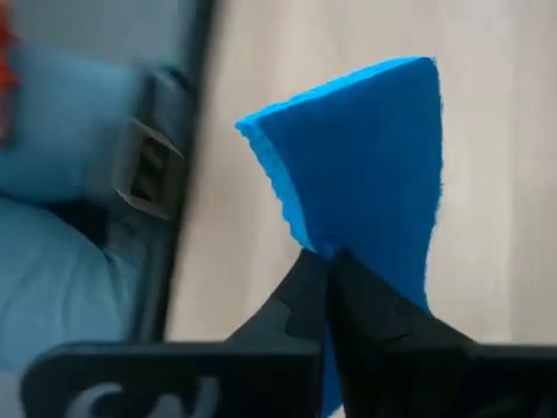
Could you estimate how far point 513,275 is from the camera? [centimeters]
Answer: 18.6
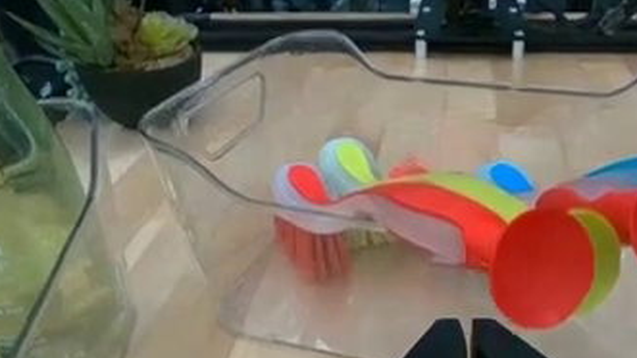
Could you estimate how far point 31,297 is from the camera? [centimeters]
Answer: 26.1
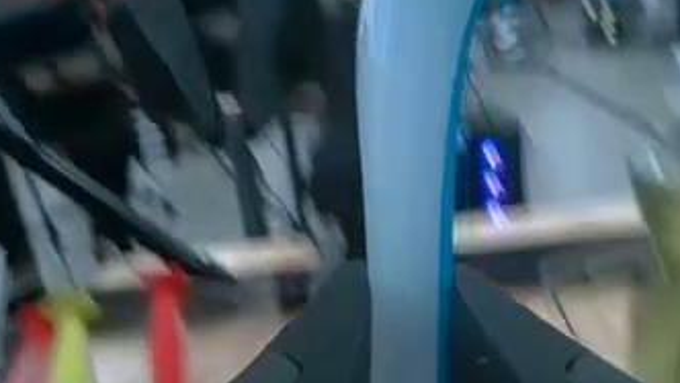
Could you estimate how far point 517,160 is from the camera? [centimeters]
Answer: 274.3
